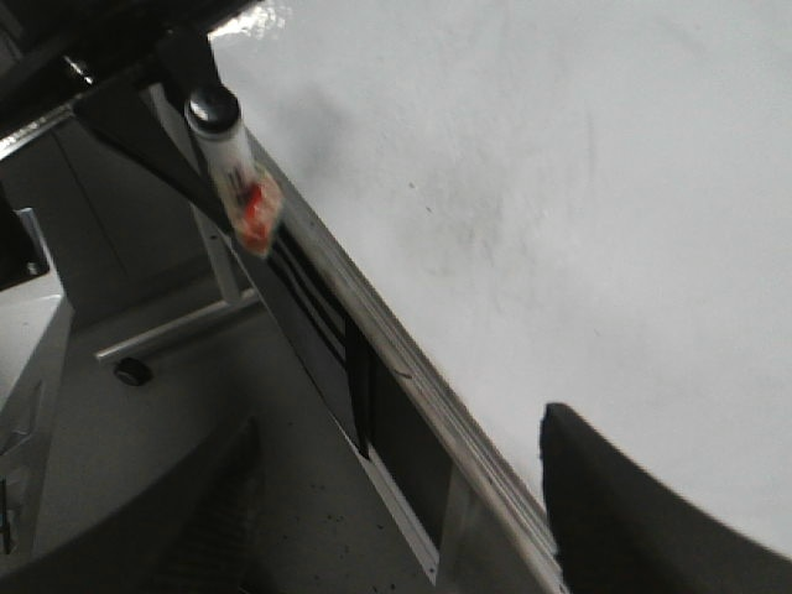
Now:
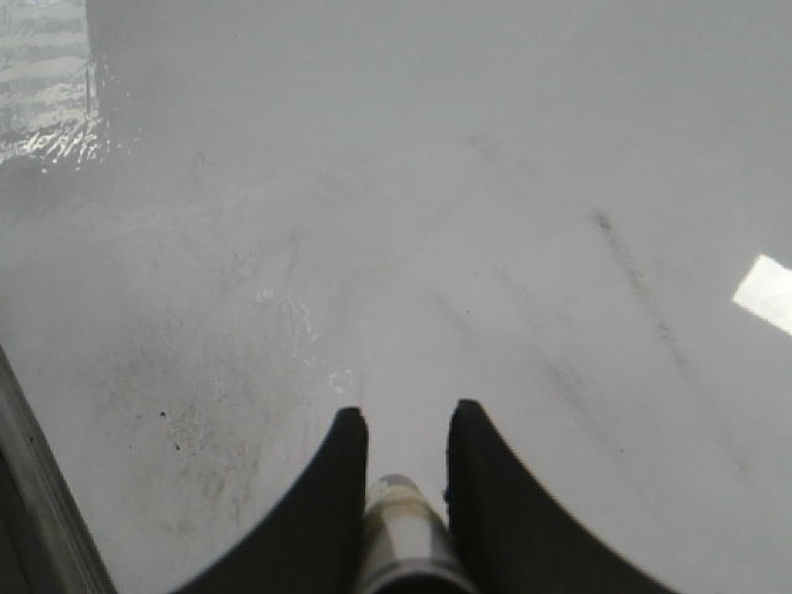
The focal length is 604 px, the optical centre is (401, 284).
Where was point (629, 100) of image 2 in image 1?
out of view
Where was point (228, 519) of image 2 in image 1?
[481, 258]
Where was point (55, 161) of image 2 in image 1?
out of view
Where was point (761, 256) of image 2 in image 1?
out of view
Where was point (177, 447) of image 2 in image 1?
[428, 209]
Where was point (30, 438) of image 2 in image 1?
[311, 223]
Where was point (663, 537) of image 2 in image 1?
out of view
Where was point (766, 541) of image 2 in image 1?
out of view
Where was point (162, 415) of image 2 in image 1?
[411, 185]
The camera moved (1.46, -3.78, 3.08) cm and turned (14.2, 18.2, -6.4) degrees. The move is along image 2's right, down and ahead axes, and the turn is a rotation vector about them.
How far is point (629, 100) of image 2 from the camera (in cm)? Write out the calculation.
Same point in image 1: out of view, so can't triangulate
Depth by eye ≈ 25.6 cm
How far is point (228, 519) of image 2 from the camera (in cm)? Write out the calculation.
Same point in image 1: (481, 258)
Lens distortion: small
With the camera's turn undone = (481, 258) rotated by (-14.2, -18.2, 6.4) degrees = (280, 409)
Disparity in y = 409 - 519 = -110 px
Pixels from centre = 409 - 284 = 125 px
Depth = (focal length × move down - pixels from centre × move ahead) / disparity = (604 × (-3.78) - 125 × 3.08) / (-110) = (-2283.12 - 385) / (-110) = -2668.12 / (-110) = 24.3 cm
